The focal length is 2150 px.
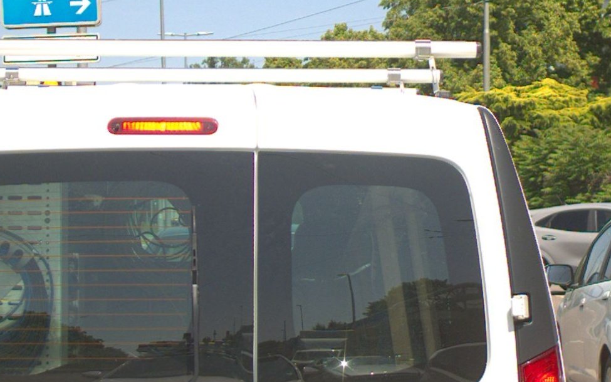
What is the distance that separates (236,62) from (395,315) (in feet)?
2.34

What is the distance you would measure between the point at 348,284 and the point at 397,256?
48 centimetres

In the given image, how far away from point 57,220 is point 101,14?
21613mm

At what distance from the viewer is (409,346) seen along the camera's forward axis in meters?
4.69

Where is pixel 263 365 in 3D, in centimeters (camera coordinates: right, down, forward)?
(-9, 35, 439)

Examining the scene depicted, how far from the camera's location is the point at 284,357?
441 centimetres

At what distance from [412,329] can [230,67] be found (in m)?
0.69

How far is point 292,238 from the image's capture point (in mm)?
4388

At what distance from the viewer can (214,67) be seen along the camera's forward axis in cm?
463

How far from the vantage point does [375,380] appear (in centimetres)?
509

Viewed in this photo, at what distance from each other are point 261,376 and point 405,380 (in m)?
0.73

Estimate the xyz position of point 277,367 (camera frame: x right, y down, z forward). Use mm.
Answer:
(-58, 360, 4391)

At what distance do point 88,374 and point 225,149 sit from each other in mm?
853

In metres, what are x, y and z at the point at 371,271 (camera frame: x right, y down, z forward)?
(0.16, 0.19, 5.23)

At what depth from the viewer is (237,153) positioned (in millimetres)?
4467

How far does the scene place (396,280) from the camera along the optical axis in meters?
4.77

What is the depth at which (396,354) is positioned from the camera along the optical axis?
4.75 metres

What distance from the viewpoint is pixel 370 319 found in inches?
212
